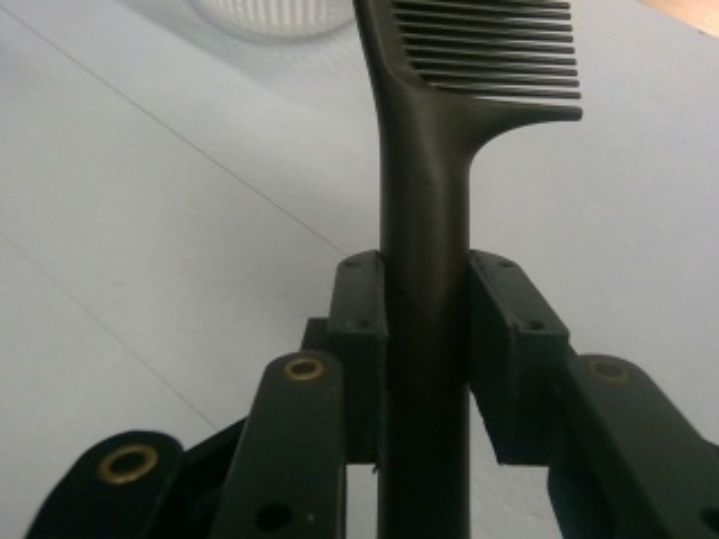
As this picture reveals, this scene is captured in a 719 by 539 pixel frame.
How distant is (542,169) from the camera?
26.2 cm

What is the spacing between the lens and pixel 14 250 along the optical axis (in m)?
0.22

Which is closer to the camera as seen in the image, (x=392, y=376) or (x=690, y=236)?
(x=392, y=376)

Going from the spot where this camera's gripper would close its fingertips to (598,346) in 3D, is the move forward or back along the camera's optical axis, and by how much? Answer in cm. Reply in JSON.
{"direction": "forward", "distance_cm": 10.2}

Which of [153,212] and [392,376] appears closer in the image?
[392,376]

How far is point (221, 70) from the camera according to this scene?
286mm

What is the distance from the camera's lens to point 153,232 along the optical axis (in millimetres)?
232

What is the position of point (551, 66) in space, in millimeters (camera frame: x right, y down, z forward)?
(36, -38, 90)

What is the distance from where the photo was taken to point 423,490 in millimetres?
85

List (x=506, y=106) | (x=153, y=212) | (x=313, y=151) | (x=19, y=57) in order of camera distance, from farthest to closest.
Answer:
1. (x=19, y=57)
2. (x=313, y=151)
3. (x=153, y=212)
4. (x=506, y=106)

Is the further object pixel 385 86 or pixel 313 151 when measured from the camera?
pixel 313 151

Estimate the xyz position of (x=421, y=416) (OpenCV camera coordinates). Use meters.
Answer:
(0.011, 0.026, 0.085)

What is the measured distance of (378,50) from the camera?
87 mm

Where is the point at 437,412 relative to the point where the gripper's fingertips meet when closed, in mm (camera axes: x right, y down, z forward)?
(0, 19, -26)

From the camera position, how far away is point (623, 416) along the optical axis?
0.194ft

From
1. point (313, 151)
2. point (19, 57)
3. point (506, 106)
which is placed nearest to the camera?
point (506, 106)

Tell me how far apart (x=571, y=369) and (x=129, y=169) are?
241 mm

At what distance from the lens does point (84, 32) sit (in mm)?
295

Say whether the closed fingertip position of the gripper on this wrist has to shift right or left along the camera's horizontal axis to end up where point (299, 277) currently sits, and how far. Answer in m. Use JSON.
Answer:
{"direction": "left", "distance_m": 0.040}

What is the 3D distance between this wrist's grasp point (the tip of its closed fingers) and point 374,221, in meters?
0.13

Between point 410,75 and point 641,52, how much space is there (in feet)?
1.02

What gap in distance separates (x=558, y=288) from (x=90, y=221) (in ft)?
0.73

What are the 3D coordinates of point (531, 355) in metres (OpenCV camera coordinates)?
(0.025, 0.012, 0.069)

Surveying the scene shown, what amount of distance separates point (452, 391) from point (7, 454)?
7.17 inches

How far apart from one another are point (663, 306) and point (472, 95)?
19.2cm

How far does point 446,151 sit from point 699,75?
0.32 metres

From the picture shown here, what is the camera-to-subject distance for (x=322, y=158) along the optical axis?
258 mm
